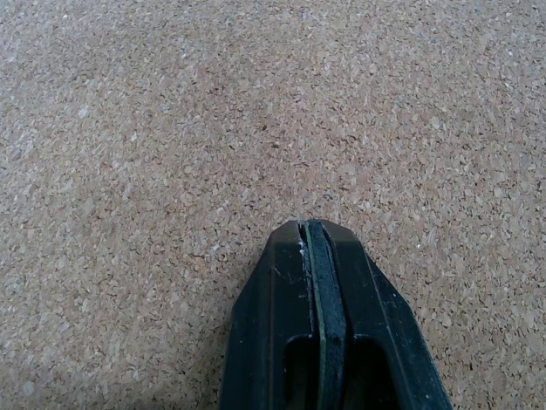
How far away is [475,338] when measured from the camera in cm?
9.1

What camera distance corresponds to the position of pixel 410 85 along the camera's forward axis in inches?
4.83

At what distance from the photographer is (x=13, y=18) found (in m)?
0.149

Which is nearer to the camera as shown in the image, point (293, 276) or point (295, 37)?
point (293, 276)

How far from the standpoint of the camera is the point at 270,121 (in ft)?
0.394

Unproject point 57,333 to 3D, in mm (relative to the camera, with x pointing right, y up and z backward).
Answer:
(-62, -37, -98)

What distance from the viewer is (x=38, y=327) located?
9.9 cm

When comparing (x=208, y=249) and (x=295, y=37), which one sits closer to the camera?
(x=208, y=249)

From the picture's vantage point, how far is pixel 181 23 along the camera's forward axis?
0.141m

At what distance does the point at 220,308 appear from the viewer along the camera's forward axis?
9.8 centimetres

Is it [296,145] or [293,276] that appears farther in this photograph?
[296,145]

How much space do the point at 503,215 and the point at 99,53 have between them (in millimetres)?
158

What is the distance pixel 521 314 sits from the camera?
0.093m

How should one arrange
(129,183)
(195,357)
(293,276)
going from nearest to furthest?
(293,276) < (195,357) < (129,183)

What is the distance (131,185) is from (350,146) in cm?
7.4

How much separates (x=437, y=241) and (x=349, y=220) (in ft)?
0.087

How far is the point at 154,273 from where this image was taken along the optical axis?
0.103 m

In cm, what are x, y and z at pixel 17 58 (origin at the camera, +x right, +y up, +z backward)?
(-10.5, 6.0, -14.0)

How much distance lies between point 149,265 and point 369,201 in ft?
0.230

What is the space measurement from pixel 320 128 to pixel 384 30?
2.09 inches

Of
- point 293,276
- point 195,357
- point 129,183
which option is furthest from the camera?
point 129,183

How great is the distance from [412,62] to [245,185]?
0.078 meters

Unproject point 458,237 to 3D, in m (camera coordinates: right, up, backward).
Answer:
(0.055, -0.010, -0.101)
